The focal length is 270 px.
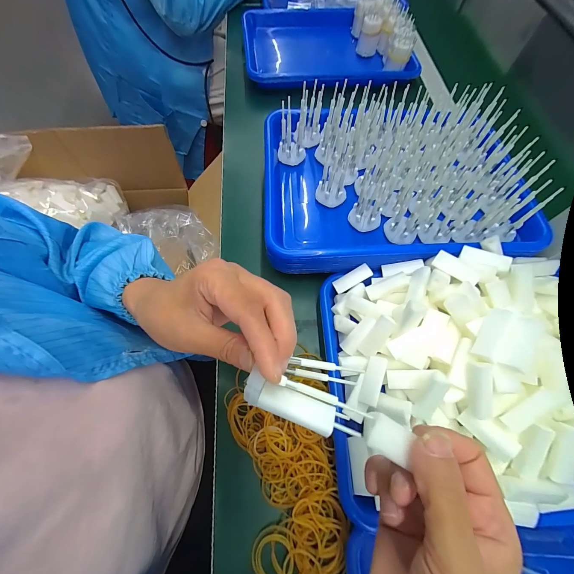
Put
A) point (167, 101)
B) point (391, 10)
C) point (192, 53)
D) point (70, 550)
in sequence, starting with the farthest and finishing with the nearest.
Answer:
point (167, 101) → point (192, 53) → point (391, 10) → point (70, 550)

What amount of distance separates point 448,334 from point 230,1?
862 mm

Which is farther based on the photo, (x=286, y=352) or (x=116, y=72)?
(x=116, y=72)

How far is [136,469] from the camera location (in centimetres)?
22.0

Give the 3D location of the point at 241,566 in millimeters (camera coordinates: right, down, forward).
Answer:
(-40, 246, 243)

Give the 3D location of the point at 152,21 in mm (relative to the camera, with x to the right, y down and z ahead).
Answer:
(-354, -699, 719)

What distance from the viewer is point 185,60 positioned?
784 millimetres

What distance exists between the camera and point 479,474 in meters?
0.15

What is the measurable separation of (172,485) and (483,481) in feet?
0.95

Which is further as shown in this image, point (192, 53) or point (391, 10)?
point (192, 53)

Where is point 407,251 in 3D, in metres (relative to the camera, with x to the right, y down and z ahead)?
(0.133, -0.039, 0.304)

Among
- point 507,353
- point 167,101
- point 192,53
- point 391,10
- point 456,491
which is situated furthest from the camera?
point 167,101

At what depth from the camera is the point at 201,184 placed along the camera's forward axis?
0.68 m

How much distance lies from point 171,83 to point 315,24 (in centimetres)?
46.5

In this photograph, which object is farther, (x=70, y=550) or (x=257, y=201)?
(x=257, y=201)

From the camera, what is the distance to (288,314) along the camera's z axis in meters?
0.17

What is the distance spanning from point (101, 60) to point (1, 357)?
105.1 centimetres

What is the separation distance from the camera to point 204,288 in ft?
0.57

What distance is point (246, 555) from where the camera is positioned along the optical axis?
0.25m

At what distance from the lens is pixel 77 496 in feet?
0.56

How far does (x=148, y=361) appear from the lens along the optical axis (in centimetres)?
25.5

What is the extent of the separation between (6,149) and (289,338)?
0.67m

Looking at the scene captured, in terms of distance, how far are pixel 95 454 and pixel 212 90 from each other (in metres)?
0.96
